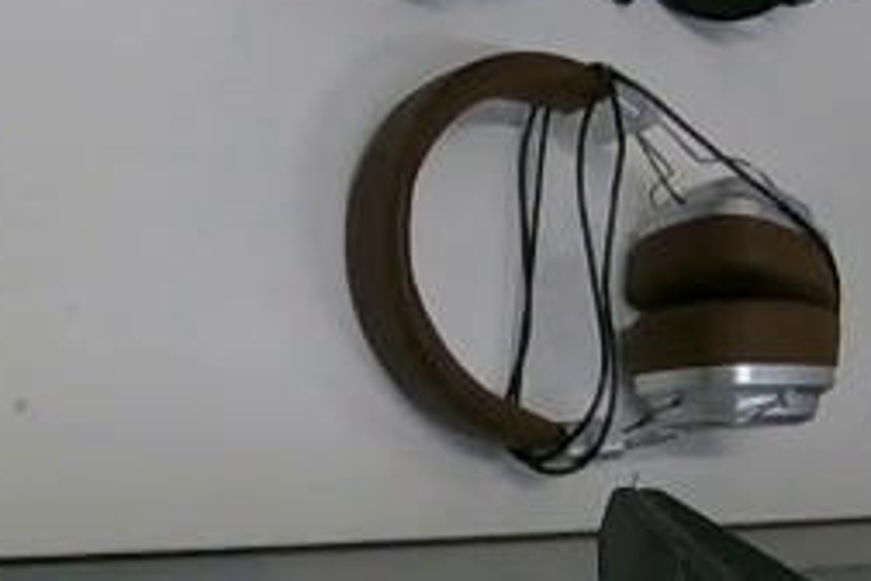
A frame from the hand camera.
the way the brown ear cup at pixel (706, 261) has to move sideways to be horizontally centred in the shot: left.
Toward the brown ear cup, the brown headband must move in the image in this vertical direction: down.
The side of the image the brown ear cup must move toward to reach the brown headband is the left.
